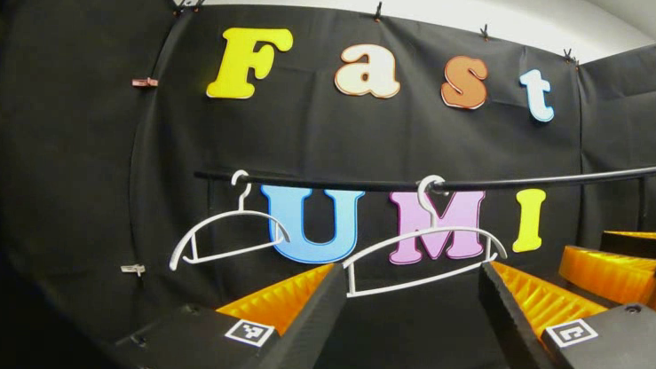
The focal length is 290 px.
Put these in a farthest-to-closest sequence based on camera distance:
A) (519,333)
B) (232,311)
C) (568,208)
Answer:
(568,208) > (232,311) > (519,333)

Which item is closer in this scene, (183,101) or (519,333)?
(519,333)

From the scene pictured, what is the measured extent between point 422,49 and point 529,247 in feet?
3.21

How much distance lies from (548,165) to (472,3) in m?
1.19

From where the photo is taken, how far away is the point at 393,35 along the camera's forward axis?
0.90 m

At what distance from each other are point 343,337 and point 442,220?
22.83 inches

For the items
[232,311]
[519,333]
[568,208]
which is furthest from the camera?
[568,208]

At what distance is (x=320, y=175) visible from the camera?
0.89m

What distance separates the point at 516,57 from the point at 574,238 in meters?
0.96

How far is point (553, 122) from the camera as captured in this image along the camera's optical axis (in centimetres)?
86.5

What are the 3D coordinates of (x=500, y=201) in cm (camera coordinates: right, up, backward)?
(59.7, -9.2, -87.3)

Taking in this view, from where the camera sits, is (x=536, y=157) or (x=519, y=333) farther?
(x=536, y=157)

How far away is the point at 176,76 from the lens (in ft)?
2.91

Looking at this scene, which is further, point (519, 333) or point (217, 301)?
point (217, 301)

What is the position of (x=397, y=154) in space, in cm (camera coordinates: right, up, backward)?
(22.2, 10.8, -89.1)

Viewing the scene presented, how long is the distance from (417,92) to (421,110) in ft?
0.25

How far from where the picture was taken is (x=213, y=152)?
2.912ft

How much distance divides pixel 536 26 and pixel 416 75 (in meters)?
1.21

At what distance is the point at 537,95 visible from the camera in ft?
2.81

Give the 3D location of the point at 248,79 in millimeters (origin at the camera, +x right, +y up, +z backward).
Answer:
(-293, 382, -889)

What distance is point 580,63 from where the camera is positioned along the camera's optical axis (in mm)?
875

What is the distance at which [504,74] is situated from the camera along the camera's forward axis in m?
0.88

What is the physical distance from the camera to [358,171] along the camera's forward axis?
89.1 cm
